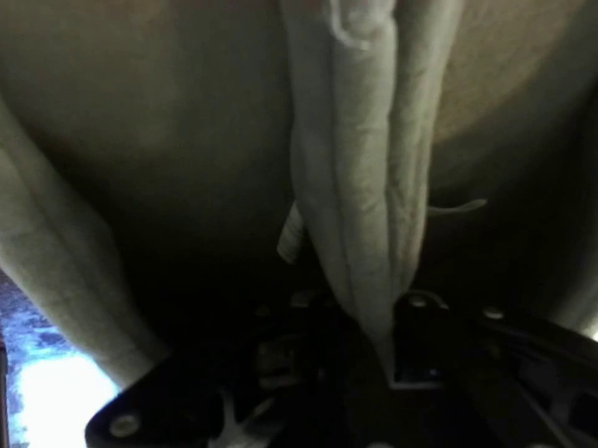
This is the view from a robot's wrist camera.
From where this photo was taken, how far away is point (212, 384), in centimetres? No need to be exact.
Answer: 9
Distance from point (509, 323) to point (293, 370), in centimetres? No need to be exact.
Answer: 6
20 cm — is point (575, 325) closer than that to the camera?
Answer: Yep
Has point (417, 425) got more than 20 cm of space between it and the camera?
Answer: Nope
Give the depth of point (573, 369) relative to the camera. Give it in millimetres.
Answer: 105
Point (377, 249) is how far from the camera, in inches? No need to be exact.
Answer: 4
